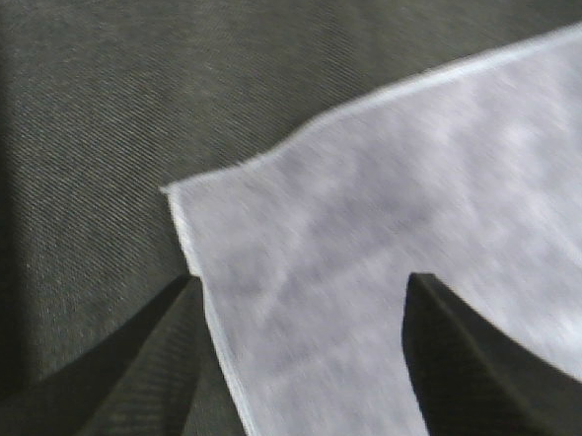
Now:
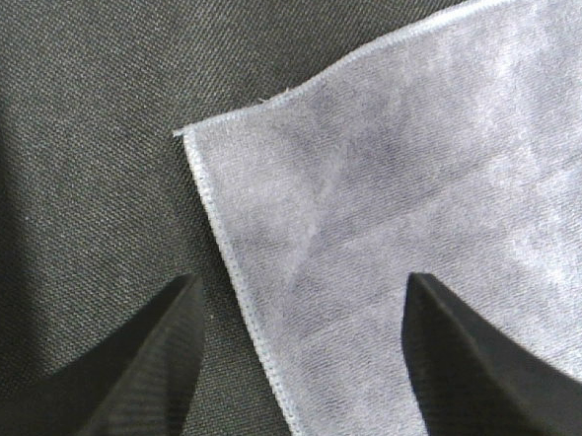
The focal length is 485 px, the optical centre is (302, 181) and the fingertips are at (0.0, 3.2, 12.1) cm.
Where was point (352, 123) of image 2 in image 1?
[317, 183]
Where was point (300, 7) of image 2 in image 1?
[273, 84]
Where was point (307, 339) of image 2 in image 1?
[276, 380]
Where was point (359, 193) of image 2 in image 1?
[324, 244]
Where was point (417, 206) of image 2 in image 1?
[375, 256]
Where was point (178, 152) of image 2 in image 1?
[165, 207]
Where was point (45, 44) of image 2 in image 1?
[54, 115]
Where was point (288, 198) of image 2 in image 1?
[260, 248]
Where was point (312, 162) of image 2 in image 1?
[281, 216]
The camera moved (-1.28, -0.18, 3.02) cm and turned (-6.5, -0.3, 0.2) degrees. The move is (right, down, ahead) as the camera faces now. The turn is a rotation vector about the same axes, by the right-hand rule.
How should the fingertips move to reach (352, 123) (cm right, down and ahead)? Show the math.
Match in image 1: (317, 183)
Lens distortion: small
Corrected for the turn = (317, 183) rotated by (6.5, 0.3, -0.2) degrees = (320, 128)
Shift in x = 320 − 352 = -32 px
Pixels from centre = 320 − 302 = 18 px
Depth = (focal length × move right − pixels from centre × move ahead) / shift = (485 × (-1.28) − 18 × 3.02) / (-32) = (-620.8 − 54.36) / (-32) = -675.16 / (-32) = 21.1 cm
Right of the camera = (x − centre x) × depth / focal length = (352 − 302) × 21.1 / 485 = 2.2 cm
Down from the camera = (y − centre y) × depth / focal length = (123 − 181) × 21.1 / 485 = -2.5 cm
Offset = (right, down, depth) − fingertips = (2.2, -2.5, 21.1) − (0.0, 3.2, 12.1) = (2.2, -5.7, 9.0) cm
Between the fingers? no
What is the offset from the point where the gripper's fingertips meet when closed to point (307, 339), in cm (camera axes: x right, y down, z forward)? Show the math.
Match in image 1: (276, 380)
Lens distortion: small
Corrected for the turn = (276, 380) rotated by (6.5, 0.3, -0.2) degrees = (280, 318)
Shift in x = 280 − 307 = -27 px
Pixels from centre = 280 − 302 = -22 px
Depth = (focal length × move right − pixels from centre × move ahead) / shift = (485 × (-1.28) − (-22) × 3.02) / (-27) = (-620.8 − (-66.44)) / (-27) = -554.36 / (-27) = 20.5 cm
Right of the camera = (x − centre x) × depth / focal length = (307 − 302) × 20.5 / 485 = 0.2 cm
Down from the camera = (y − centre y) × depth / focal length = (339 − 181) × 20.5 / 485 = 6.7 cm
Offset = (right, down, depth) − fingertips = (0.2, 6.7, 20.5) − (0.0, 3.2, 12.1) = (0.2, 3.5, 8.4) cm
Between the fingers? no
